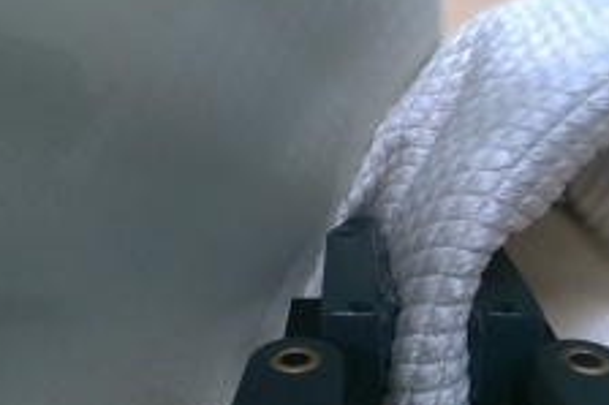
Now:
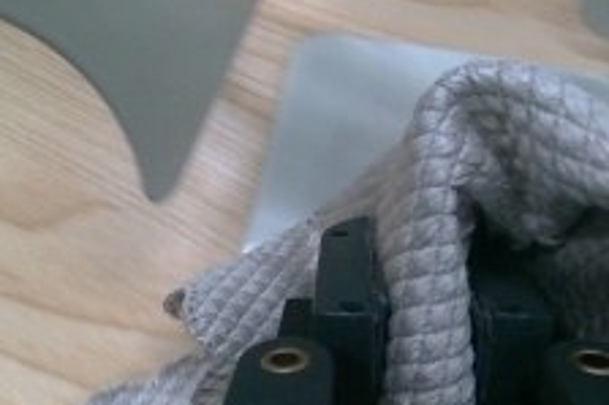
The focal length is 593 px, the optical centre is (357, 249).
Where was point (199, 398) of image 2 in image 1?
out of view
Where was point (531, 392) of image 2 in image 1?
on the gripper
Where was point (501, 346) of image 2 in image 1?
on the gripper
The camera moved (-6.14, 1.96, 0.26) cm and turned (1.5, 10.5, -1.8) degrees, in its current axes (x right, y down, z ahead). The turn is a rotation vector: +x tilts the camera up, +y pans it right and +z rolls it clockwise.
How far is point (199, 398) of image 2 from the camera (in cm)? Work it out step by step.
Match in image 1: out of view, so can't triangulate
Estimated depth ~ 9.2 cm
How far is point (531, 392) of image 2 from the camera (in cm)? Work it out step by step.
Match in image 1: it moves with the camera, so can't triangulate
Estimated depth ~ 7.5 cm
